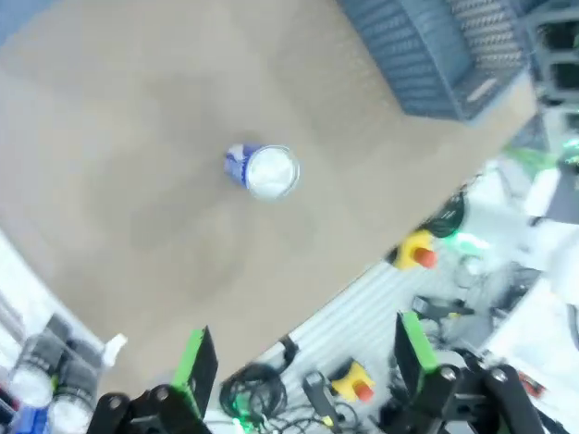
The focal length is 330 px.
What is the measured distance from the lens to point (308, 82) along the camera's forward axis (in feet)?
1.423

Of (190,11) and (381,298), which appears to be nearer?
(190,11)

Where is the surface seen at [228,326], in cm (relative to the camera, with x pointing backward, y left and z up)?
(-47.4, 9.1, -16.2)

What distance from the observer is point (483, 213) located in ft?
2.329

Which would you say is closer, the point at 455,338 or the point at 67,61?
the point at 67,61

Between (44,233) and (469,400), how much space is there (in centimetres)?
46.6

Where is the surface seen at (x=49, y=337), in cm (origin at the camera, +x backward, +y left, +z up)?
(-31.4, 29.4, -14.1)

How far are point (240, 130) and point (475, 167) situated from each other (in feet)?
1.481

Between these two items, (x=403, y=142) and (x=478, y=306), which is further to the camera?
(x=478, y=306)

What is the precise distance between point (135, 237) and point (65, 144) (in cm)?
15.2

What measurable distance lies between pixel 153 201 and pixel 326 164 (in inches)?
9.56

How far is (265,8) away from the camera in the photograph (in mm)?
389

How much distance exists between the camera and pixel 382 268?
0.727 meters

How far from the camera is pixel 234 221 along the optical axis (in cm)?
44.3

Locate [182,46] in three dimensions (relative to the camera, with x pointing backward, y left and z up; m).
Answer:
(-0.368, 0.134, 0.214)

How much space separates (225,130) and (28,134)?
0.263 meters

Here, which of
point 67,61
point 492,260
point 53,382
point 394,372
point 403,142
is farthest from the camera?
point 394,372

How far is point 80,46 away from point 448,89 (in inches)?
18.12

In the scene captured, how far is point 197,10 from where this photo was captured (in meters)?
0.361

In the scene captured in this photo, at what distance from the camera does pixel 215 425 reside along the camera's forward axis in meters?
0.613

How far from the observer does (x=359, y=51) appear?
44.5cm

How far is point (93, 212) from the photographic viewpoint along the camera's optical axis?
1.232ft

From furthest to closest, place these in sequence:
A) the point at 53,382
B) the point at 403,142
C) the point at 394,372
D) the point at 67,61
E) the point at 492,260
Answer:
the point at 394,372, the point at 492,260, the point at 403,142, the point at 67,61, the point at 53,382
